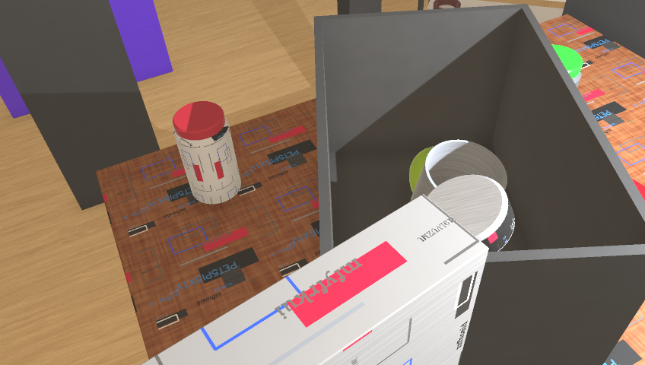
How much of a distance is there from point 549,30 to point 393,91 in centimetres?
47.0

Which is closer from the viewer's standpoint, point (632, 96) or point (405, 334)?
point (405, 334)

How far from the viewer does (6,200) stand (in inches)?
76.40

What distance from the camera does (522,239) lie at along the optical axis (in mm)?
692

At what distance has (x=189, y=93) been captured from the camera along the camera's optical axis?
233.6 centimetres

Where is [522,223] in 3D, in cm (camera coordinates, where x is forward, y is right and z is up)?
(70.4, 25.5, -5.2)

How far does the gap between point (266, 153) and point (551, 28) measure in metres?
0.609

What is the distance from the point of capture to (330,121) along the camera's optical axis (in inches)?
30.84

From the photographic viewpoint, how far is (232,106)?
226.1 cm

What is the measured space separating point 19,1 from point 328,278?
1.427 m

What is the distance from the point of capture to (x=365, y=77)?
733mm

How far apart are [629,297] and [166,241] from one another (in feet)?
1.736

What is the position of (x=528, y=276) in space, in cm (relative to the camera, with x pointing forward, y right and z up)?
(42.2, 15.7, -7.1)

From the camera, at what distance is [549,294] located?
44.0 cm

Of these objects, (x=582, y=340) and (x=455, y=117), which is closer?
(x=582, y=340)

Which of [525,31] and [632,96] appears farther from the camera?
[632,96]

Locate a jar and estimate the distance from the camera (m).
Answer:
[207, 151], 0.693 m

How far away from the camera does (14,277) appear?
66.91 inches
